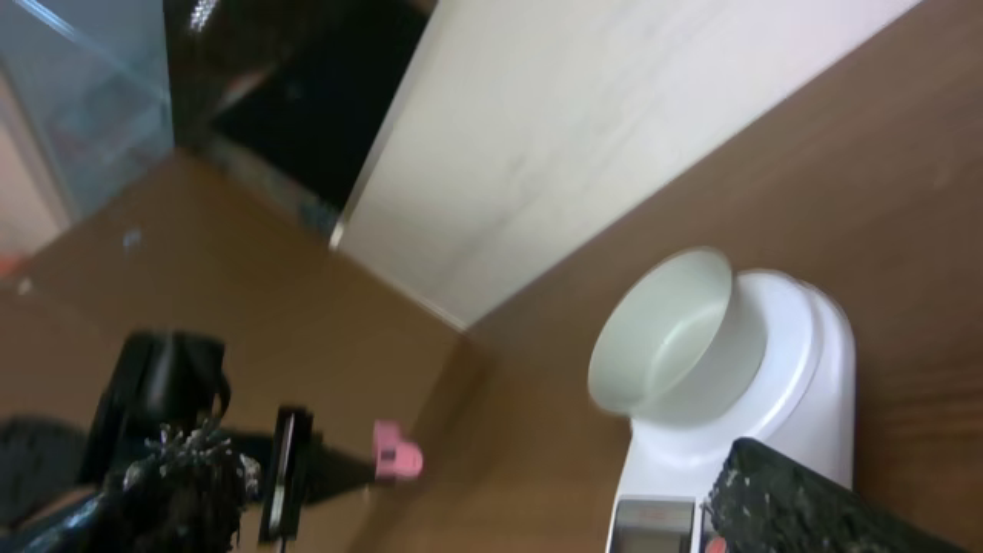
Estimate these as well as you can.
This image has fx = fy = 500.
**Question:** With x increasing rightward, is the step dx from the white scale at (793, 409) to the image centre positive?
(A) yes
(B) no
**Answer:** B

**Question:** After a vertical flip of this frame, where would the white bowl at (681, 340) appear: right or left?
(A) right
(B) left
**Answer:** A

